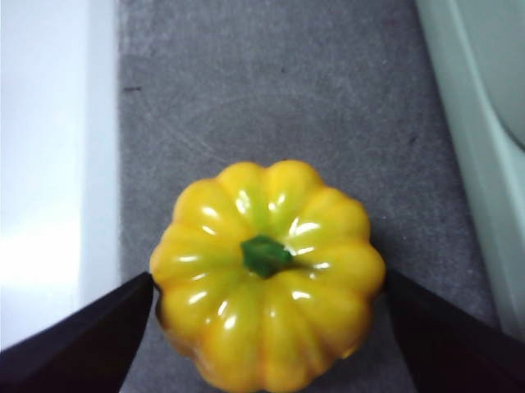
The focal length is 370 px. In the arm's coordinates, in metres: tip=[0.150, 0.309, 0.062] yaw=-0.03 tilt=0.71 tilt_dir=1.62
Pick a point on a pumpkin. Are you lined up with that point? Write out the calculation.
Pumpkin: pixel (267, 271)
Where the gripper would land if lowered vertically: (272, 284)
Offset right in the picture ~ 0.000 m
Offset up in the picture ~ 0.001 m
Picture right, in the arm's axes = (cos(yaw), sin(yaw)) = (cos(-0.03), sin(-0.03)) = (1.000, -0.030)
Picture up, in the arm's axes = (-sin(yaw), cos(yaw)) = (0.030, 1.000)
Move = offset right * picture right + offset up * picture up = 0.000 * (1.000, -0.030) + 0.001 * (0.030, 1.000) = (0.000, 0.001) m
New position = tip + move = (0.150, 0.309) + (0.000, 0.001) = (0.150, 0.310) m
Distance to move = sqrt(0.000**2 + 0.001**2) = 0.001 m
Lined up (within 0.02 m)? 0.001 < 0.02, so yes
